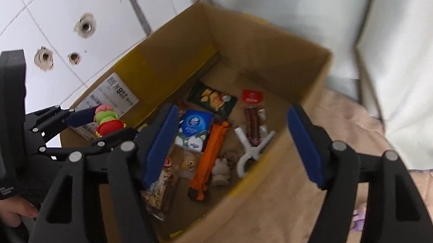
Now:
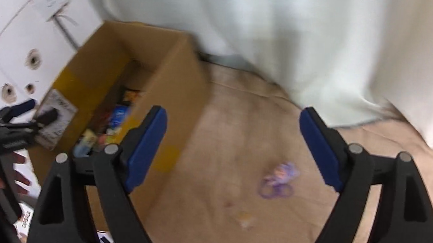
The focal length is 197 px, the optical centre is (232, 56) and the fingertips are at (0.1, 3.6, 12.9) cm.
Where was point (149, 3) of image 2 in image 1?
[288, 0]
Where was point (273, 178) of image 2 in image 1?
[358, 214]
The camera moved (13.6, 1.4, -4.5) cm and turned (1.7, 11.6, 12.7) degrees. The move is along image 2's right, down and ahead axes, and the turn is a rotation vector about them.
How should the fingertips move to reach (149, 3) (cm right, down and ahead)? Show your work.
Same point in image 1: (288, 0)
Lens distortion: too large to triangulate
Depth by eye ≈ 28.1 cm
Right of the camera ≈ -13.0 cm
Down from the camera ≈ -8.2 cm
Offset = (right, down, depth) - fingertips = (-13.0, -8.2, 28.1) - (0.1, 3.6, 12.9) = (-13.1, -11.8, 15.2) cm
Between the fingers? no
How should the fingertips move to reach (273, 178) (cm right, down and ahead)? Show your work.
Same point in image 1: (358, 214)
Lens distortion: too large to triangulate
Depth by eye ≈ 26.0 cm
Right of the camera ≈ 6.4 cm
Down from the camera ≈ 19.1 cm
Offset = (right, down, depth) - fingertips = (6.4, 19.1, 26.0) - (0.1, 3.6, 12.9) = (6.3, 15.5, 13.1) cm
Between the fingers? no
